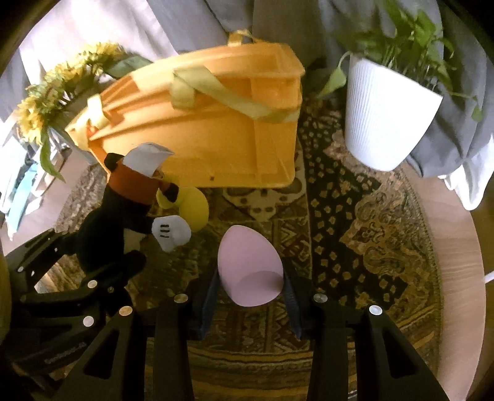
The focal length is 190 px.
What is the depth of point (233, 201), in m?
0.23
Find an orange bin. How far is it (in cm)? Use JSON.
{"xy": [223, 107], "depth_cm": 13.7}
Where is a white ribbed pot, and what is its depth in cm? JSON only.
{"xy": [390, 110], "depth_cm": 15.1}
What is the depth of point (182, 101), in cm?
12.4
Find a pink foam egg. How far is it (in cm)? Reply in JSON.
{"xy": [249, 263], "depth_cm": 9.9}
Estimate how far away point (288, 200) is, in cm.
22.3
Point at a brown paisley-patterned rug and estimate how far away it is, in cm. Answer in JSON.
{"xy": [350, 224], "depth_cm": 19.8}
